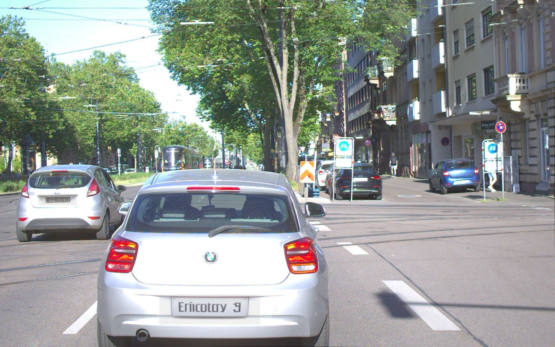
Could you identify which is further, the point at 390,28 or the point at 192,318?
the point at 390,28

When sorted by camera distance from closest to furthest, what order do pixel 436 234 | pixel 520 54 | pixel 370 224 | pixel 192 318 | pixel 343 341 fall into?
pixel 192 318 → pixel 343 341 → pixel 436 234 → pixel 370 224 → pixel 520 54

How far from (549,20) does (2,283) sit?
3075 cm

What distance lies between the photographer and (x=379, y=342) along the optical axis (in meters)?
8.30

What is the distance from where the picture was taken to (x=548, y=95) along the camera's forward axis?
37764mm

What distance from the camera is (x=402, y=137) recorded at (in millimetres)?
79819

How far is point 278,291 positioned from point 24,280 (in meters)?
6.52

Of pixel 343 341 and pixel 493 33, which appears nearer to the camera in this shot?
pixel 343 341

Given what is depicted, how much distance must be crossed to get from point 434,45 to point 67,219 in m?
48.4

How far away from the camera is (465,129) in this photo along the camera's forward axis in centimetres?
5515

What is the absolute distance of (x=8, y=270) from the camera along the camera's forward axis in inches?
541

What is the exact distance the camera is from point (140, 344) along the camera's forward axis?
679 cm

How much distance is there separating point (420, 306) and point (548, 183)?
30.3 m

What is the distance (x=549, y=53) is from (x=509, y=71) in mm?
5888

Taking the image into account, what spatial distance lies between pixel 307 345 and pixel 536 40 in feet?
116

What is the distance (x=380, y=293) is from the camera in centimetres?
1109

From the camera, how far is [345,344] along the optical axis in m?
8.15

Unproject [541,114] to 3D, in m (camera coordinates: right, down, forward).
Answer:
(10.59, -2.17, 39.48)

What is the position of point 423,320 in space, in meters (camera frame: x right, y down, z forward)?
(1.39, 1.40, 9.31)

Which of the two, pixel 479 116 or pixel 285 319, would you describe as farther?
pixel 479 116

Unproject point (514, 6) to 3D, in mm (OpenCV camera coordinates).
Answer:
(10471, -7138, 43487)

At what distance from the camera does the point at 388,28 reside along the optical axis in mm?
47291

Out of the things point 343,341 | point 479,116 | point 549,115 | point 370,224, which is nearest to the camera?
point 343,341
